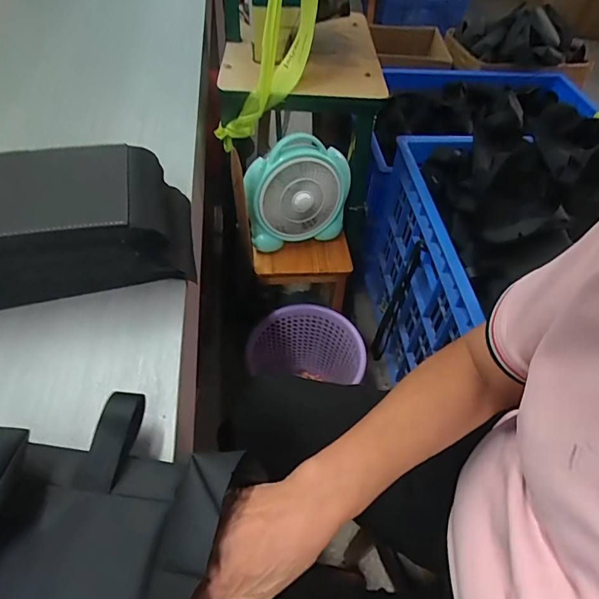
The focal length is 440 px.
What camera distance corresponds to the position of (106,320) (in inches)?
19.30

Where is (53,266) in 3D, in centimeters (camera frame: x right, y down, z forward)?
(-26.1, -3.5, 46.6)

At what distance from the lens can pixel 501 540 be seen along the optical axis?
344 mm

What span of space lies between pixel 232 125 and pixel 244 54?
0.173 meters

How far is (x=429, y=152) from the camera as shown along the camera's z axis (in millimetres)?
1018

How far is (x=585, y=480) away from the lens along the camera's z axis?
23.2cm

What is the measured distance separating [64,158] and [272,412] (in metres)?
0.407

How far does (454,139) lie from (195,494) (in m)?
0.976

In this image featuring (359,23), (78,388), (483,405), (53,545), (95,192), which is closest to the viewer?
(53,545)

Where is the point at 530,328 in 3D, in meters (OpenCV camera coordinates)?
(0.166, 0.021, 0.313)

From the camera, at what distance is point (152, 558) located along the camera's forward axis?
0.323 m

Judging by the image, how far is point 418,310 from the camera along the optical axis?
0.979 meters

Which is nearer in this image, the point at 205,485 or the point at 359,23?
the point at 205,485

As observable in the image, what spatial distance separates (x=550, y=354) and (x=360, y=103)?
28.74 inches

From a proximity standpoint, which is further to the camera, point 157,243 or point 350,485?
point 157,243

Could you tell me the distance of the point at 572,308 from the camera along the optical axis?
0.835 ft

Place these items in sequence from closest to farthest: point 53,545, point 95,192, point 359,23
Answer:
point 53,545, point 95,192, point 359,23

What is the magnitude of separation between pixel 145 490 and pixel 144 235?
253 mm

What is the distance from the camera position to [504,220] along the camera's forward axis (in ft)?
2.755

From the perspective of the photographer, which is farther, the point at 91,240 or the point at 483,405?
the point at 91,240

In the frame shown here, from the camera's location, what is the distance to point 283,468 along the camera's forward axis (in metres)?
0.574

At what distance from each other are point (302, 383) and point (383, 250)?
27.38 inches

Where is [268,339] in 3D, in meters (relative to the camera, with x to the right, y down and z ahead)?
(-0.076, 0.100, 1.095)
